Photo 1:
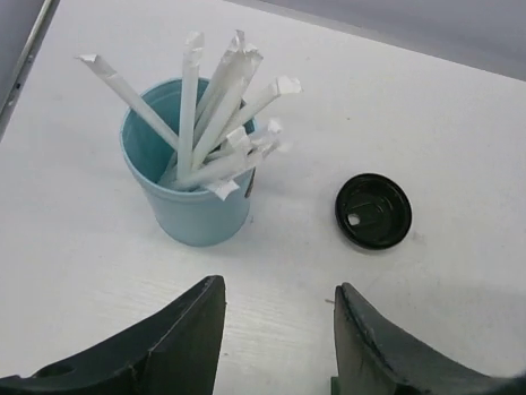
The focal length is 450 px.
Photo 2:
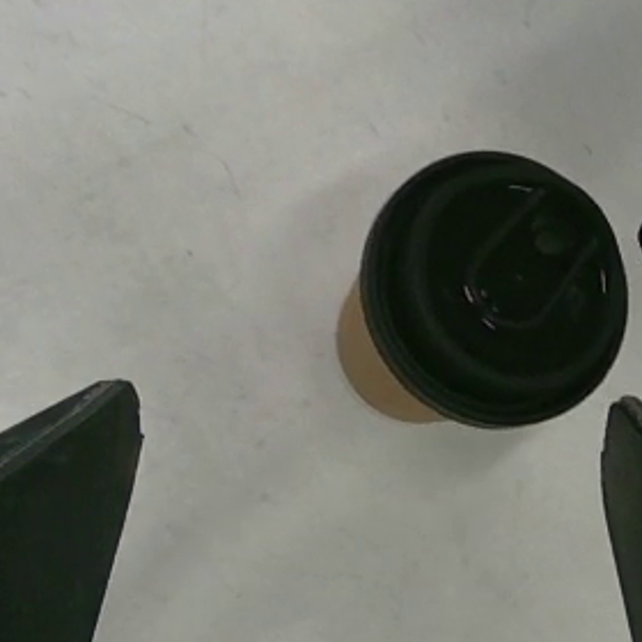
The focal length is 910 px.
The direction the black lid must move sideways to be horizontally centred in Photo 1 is left.
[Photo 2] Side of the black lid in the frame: right.
